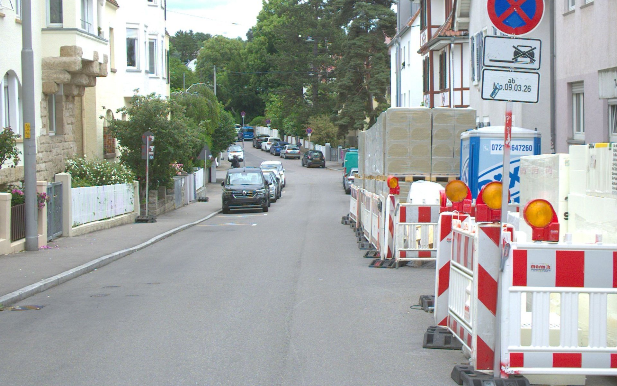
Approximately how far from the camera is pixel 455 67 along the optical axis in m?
47.5

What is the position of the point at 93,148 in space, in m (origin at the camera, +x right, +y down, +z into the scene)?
(-7.55, -1.43, 39.01)

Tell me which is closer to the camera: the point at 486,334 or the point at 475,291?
the point at 486,334

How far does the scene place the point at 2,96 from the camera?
2660 centimetres

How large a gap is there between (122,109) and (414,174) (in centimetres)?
2362

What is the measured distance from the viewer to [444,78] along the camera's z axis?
166 ft

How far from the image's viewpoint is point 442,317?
32.2 feet

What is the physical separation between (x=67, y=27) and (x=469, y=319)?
24433mm

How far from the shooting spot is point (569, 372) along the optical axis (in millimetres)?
7549

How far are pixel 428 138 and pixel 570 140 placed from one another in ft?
20.4

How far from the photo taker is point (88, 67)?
31.5 m

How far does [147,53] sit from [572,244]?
37466mm

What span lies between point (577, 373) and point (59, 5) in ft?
86.9

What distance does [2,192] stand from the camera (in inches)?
912

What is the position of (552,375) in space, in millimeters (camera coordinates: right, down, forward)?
(1700, 1280, 7604)

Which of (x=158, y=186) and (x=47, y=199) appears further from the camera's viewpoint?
(x=158, y=186)

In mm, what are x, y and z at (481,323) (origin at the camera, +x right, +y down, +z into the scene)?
(1356, 1029, 8509)

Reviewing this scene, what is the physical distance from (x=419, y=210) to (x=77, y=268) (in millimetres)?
5658

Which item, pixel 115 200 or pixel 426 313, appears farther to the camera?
pixel 115 200

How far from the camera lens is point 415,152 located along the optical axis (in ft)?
66.8

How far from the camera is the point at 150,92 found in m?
45.2

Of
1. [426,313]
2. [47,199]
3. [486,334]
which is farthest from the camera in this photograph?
[47,199]

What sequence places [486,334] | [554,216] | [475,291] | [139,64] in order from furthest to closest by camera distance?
1. [139,64]
2. [554,216]
3. [475,291]
4. [486,334]
